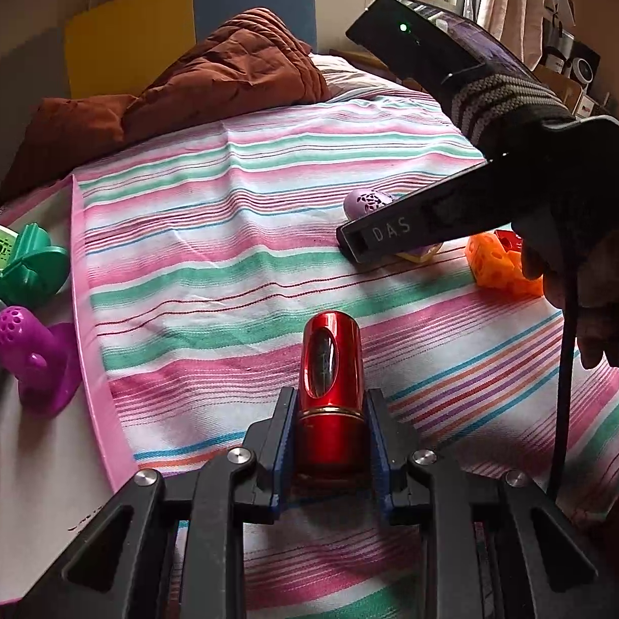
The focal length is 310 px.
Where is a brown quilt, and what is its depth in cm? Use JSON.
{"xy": [251, 66], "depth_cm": 34.3}
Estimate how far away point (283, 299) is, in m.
0.162
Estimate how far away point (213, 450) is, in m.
0.108
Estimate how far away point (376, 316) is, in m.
0.161
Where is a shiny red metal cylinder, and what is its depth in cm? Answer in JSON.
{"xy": [330, 430], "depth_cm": 9.6}
